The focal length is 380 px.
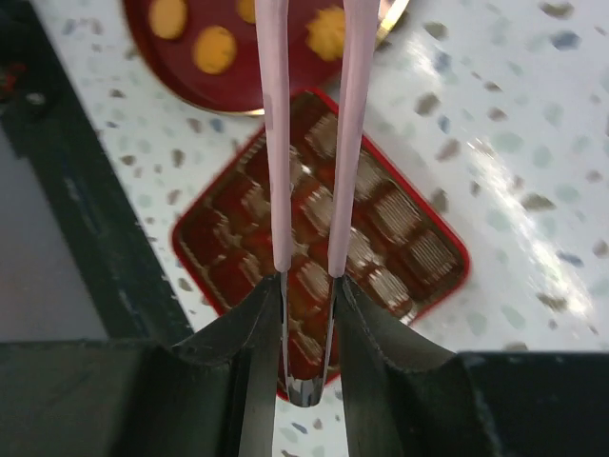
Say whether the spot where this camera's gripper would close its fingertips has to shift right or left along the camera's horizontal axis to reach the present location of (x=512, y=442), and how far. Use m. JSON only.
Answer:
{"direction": "right", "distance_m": 0.017}

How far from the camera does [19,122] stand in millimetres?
464

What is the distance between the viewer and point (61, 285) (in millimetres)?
456

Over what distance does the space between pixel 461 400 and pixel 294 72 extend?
33.5 centimetres

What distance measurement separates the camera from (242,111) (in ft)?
1.070

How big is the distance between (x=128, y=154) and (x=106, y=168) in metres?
0.036

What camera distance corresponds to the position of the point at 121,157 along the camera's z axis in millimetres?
413

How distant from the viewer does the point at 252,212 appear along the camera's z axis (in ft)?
1.124

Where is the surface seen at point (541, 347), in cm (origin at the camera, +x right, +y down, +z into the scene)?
(17.2, 8.4, 27.7)

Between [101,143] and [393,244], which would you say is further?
[101,143]

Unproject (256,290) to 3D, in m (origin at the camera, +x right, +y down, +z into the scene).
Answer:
(-0.018, 0.018, 0.120)

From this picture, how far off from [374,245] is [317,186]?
0.069 m

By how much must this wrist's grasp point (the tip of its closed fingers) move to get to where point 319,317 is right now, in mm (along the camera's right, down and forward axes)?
(8, 55, 180)

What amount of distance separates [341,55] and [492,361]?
0.320m

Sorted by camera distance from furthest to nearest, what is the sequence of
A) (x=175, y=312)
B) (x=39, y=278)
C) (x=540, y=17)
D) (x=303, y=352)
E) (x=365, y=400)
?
(x=39, y=278), (x=175, y=312), (x=303, y=352), (x=540, y=17), (x=365, y=400)

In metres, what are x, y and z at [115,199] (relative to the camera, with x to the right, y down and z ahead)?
(-0.220, -0.039, 0.417)

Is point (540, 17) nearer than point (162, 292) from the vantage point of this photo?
Yes

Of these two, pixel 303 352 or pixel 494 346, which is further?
pixel 303 352

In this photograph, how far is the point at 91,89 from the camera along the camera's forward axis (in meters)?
0.422

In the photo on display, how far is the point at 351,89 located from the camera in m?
0.103

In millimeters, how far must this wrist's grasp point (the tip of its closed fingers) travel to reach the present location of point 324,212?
174

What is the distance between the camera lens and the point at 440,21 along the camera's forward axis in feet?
0.940

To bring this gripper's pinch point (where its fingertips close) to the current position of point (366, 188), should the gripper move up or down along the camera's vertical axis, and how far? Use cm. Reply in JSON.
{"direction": "up", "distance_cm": 5.6}

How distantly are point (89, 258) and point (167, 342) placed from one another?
14.0 centimetres

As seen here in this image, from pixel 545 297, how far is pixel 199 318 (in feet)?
1.034

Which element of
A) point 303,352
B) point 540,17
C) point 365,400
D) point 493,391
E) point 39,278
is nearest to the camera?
point 493,391

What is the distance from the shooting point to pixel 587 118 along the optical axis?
256 millimetres
